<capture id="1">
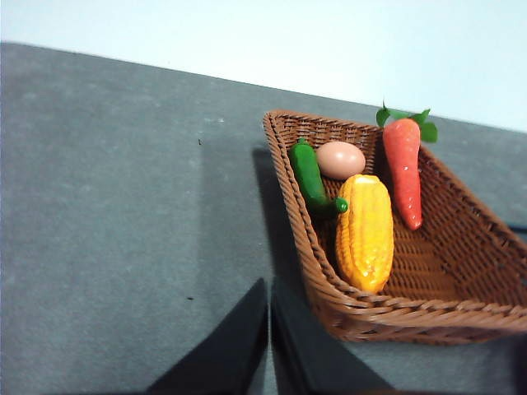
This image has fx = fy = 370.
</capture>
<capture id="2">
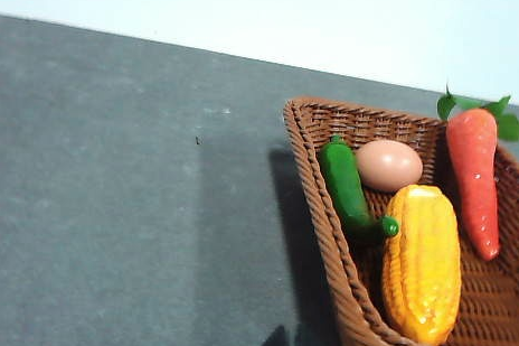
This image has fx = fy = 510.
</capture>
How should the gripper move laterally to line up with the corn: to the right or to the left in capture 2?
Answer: right
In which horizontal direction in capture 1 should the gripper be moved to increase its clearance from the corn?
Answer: left
